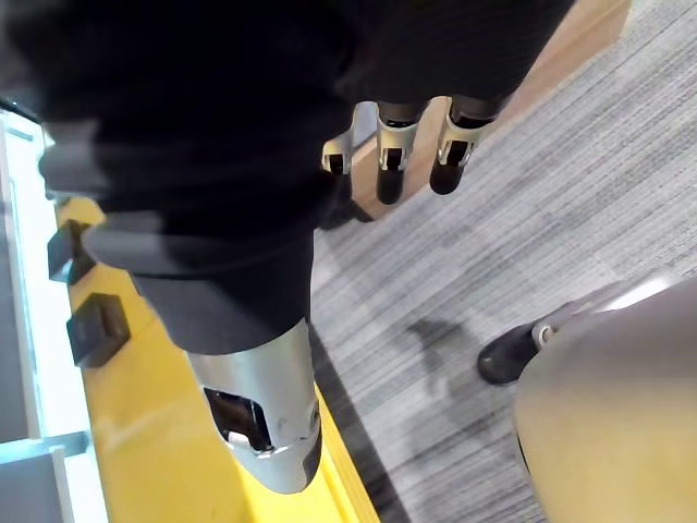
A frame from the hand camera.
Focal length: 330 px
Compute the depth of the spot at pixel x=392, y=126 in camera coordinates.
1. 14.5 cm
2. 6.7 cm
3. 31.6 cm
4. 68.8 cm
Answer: 1.
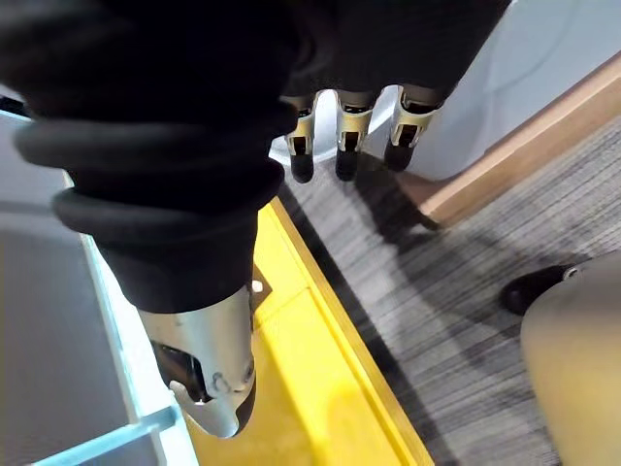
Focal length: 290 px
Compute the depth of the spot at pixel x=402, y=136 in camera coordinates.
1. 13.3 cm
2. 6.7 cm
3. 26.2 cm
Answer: 1.
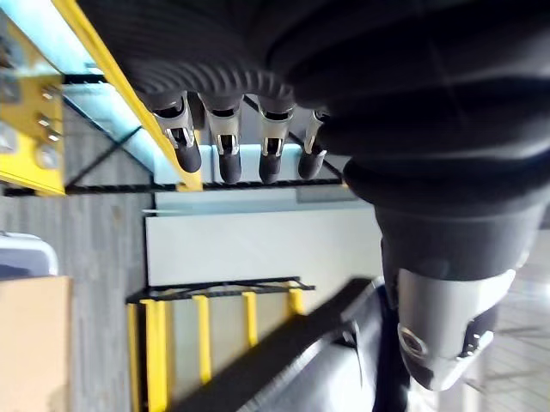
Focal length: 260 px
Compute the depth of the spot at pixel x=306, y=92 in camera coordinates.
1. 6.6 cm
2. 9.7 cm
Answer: 1.
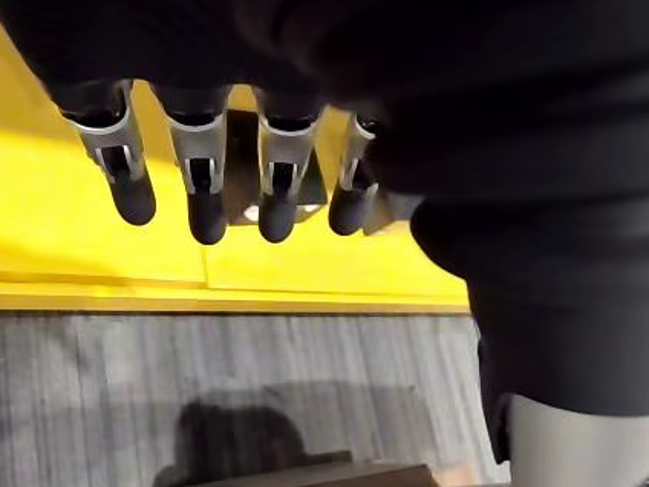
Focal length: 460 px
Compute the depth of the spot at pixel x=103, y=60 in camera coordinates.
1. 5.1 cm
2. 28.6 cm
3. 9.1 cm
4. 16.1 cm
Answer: 3.
